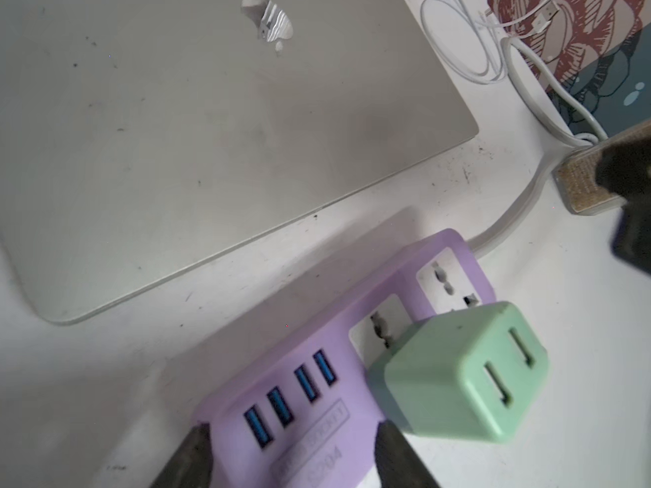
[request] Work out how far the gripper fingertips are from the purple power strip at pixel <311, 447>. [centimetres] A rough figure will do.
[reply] 2
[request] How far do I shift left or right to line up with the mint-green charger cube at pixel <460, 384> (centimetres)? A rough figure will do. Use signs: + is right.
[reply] 5
